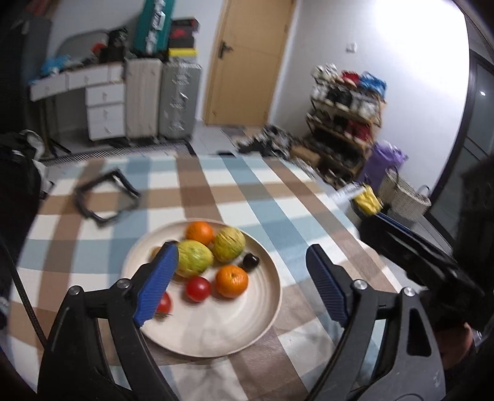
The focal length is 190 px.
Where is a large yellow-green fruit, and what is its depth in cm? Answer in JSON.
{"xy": [228, 244], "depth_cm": 23.7}
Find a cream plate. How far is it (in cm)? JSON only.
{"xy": [220, 326], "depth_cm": 18.0}
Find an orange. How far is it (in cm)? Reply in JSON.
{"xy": [232, 280], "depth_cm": 20.2}
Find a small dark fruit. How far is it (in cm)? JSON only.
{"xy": [251, 261], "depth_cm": 24.3}
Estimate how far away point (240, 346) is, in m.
0.15
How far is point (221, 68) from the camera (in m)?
1.84
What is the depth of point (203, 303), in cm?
20.1
